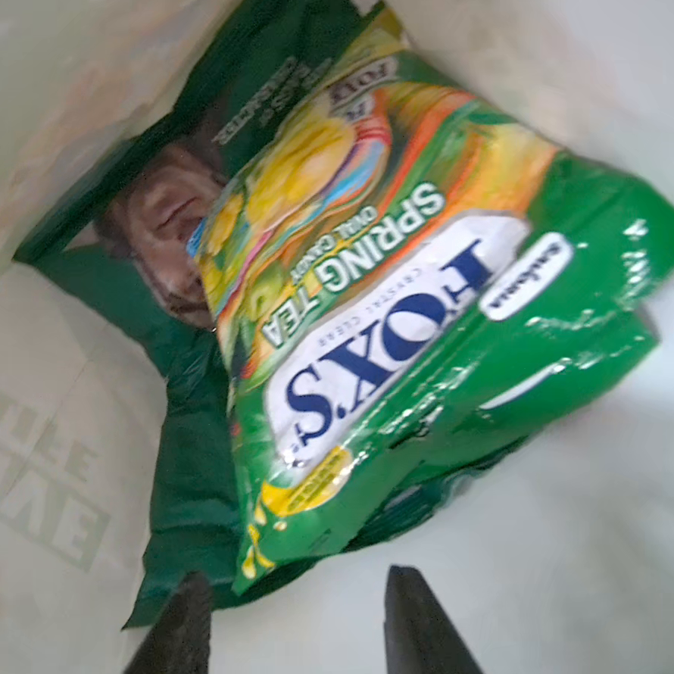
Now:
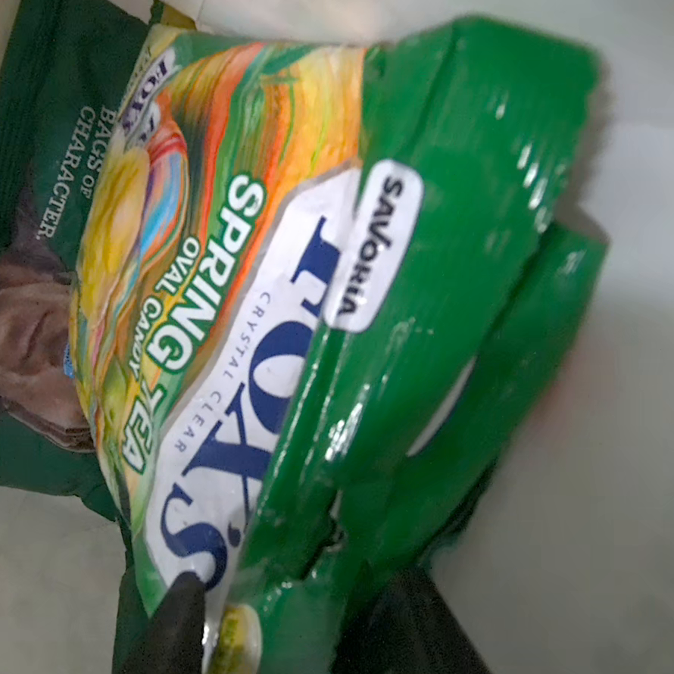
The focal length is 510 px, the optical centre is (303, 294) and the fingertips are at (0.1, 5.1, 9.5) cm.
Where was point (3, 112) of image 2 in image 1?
[227, 33]
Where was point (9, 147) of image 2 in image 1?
[218, 61]
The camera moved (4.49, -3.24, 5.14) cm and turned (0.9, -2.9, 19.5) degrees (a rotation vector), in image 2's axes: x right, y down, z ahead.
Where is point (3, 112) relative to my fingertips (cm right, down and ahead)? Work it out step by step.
Match in image 1: (227, 33)
Lens distortion: small
Corrected for the turn = (227, 33) rotated by (-0.9, 2.9, -19.5) degrees = (173, 81)
Disparity in x = 173 - 3 = 170 px
Pixels from centre = 173 - 303 = -130 px
Depth = (focal length * move right - pixels from centre * move ahead) / disparity = (510 * 4.49 - (-130) * 5.14) / 170 = (2289.9 - (-668.2)) / 170 = 2958.1 / 170 = 17.4 cm
Right of the camera: about -10.2 cm
Down from the camera: about -5.8 cm
From the fingertips = (right, down, depth) - fingertips = (-10.2, -5.8, 17.4) - (0.1, 5.1, 9.5) = (-10.3, -10.9, 7.9) cm
Between the fingers? no
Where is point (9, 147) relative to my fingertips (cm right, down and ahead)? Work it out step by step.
Match in image 1: (218, 61)
Lens distortion: small
Corrected for the turn = (218, 61) rotated by (-0.9, 2.9, -19.5) degrees = (174, 109)
Disparity in x = 174 - 9 = 165 px
Pixels from centre = 174 - 303 = -129 px
Depth = (focal length * move right - pixels from centre * move ahead) / disparity = (510 * 4.49 - (-129) * 5.14) / 165 = (2289.9 - (-663.06)) / 165 = 2952.96 / 165 = 17.9 cm
Right of the camera: about -10.3 cm
Down from the camera: about -4.9 cm
From the fingertips = (right, down, depth) - fingertips = (-10.3, -4.9, 17.9) - (0.1, 5.1, 9.5) = (-10.4, -10.0, 8.4) cm
Between the fingers? no
